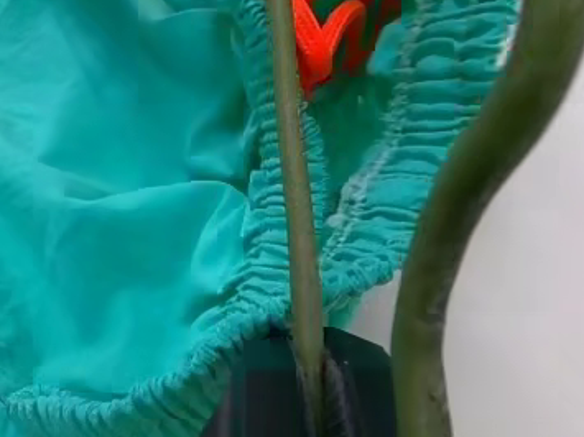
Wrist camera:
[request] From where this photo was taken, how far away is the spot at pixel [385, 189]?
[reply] 11.5 cm
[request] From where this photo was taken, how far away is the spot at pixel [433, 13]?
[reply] 12.3 cm
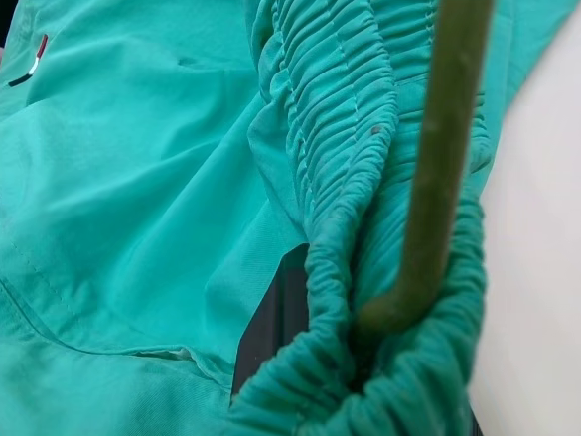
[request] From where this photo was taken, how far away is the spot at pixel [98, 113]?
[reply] 15.5 cm
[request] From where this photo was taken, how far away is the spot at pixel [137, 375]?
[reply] 10.6 cm
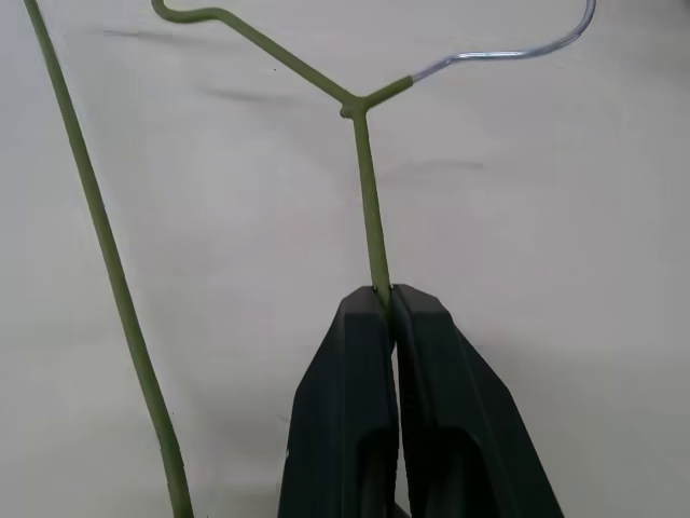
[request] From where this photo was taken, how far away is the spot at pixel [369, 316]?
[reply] 7.9 cm
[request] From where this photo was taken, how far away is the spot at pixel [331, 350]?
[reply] 7.3 cm
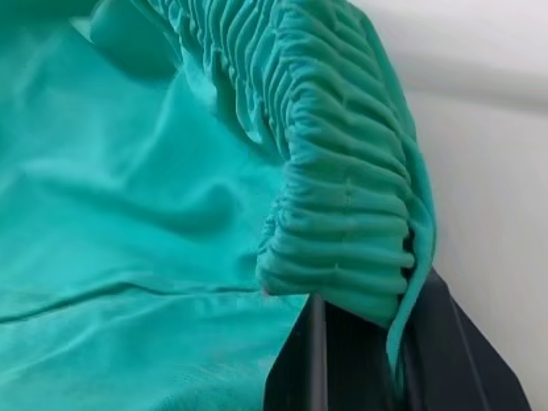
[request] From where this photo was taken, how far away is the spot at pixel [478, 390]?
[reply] 6.0 cm
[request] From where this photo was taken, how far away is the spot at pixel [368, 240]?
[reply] 6.6 cm
